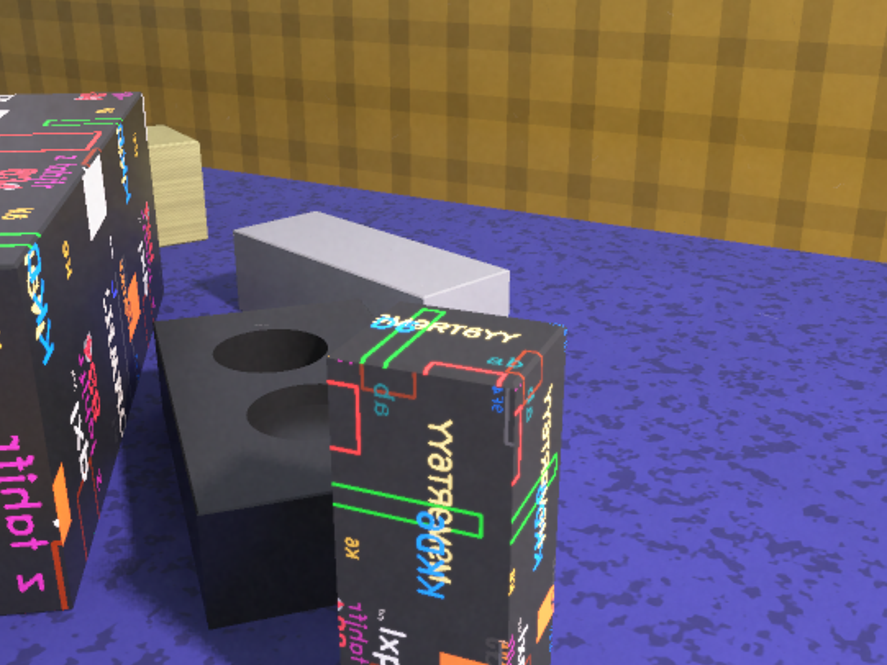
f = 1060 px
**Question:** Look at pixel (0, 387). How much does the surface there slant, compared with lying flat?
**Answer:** 90°.

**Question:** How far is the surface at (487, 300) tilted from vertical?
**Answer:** 0°.

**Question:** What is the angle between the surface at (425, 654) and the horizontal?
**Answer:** 90°.

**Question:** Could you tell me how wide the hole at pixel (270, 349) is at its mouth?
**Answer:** 3.6 cm.

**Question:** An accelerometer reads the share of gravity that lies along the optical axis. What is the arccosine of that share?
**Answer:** 68°.

